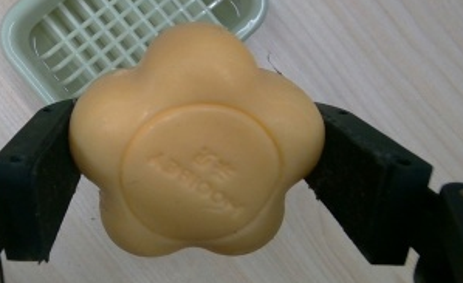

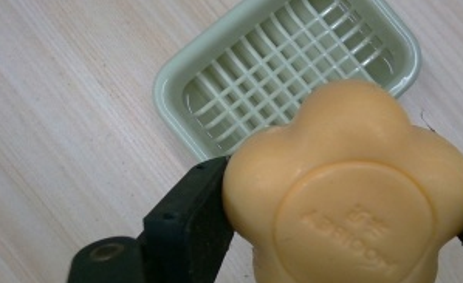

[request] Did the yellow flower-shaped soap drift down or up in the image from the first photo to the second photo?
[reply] down
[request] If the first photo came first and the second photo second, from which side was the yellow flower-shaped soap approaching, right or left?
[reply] left
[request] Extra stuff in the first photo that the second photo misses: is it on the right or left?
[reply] right
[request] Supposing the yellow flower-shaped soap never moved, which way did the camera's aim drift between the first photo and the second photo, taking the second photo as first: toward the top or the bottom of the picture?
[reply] the bottom
